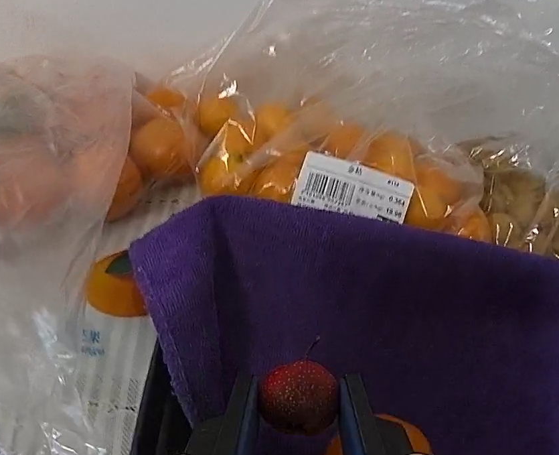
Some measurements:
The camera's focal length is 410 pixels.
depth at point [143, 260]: 5.9 inches
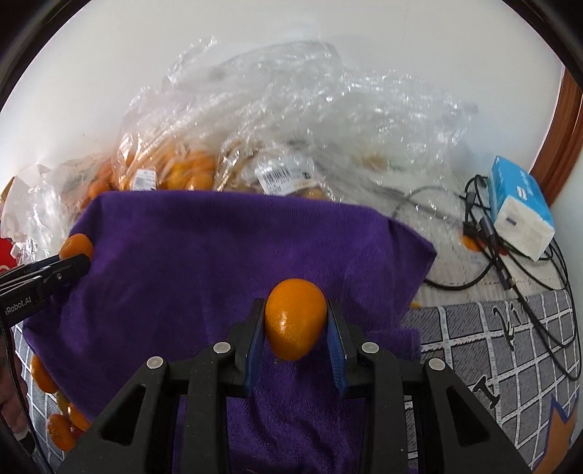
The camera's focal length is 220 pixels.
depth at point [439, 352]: 4.8 inches
